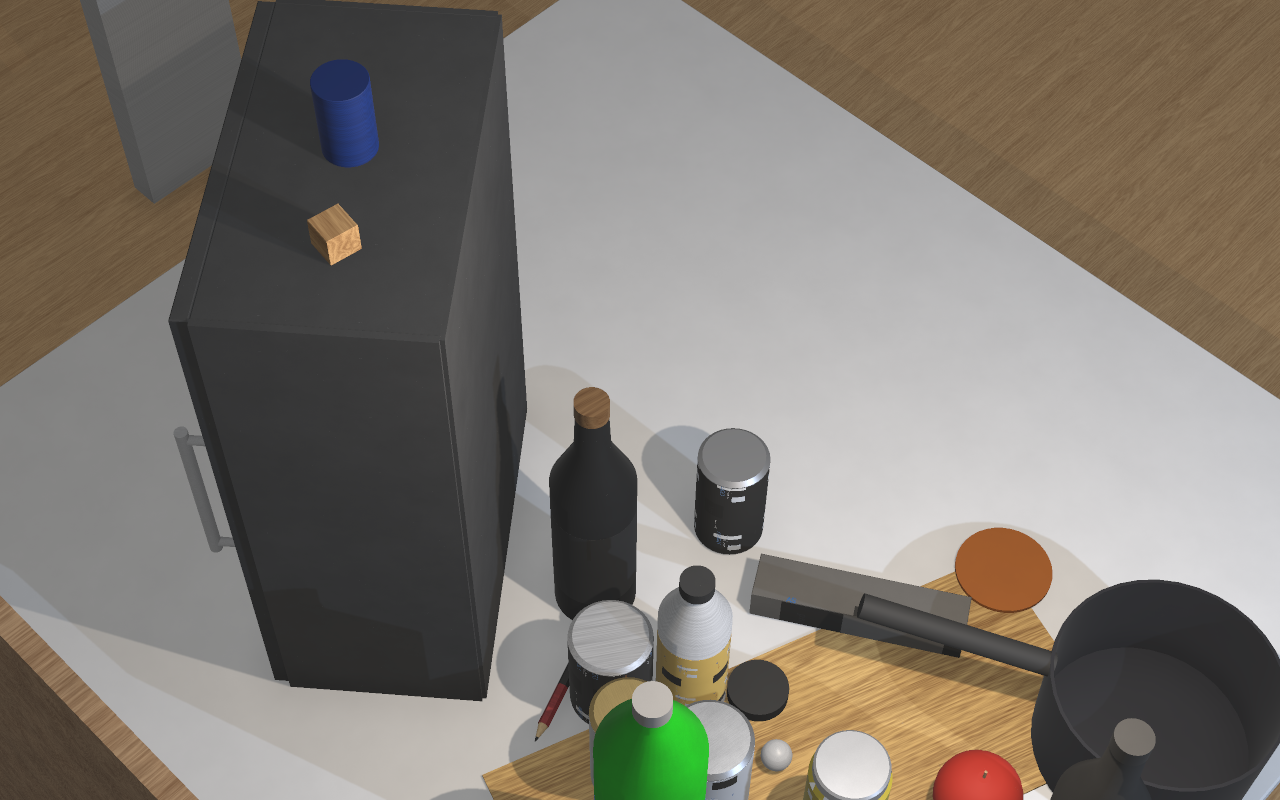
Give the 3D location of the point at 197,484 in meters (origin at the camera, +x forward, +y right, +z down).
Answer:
(1.583, -0.353, 0.067)

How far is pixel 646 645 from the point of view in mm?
1693

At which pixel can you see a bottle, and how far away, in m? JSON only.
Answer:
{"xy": [593, 512], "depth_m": 1.679}

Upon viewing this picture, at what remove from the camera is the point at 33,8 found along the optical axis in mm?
3228

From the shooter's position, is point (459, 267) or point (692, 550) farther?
point (692, 550)

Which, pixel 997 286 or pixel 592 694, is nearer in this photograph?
pixel 592 694

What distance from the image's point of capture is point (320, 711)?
1.78 m

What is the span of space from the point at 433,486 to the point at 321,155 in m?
0.26

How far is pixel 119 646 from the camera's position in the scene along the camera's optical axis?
181.6cm

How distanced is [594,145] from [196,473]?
763mm

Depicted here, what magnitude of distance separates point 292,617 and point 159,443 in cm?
34.5

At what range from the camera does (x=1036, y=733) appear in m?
1.74

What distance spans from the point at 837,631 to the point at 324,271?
66.3cm

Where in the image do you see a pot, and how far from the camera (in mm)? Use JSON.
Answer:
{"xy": [1141, 673], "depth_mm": 1801}

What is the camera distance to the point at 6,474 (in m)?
1.93

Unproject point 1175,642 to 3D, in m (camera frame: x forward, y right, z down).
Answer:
(1.793, 0.484, 0.219)

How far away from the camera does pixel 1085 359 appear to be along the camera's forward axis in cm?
201.9

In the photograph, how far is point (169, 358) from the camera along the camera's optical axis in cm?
201.0

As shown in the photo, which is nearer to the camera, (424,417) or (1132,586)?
(424,417)
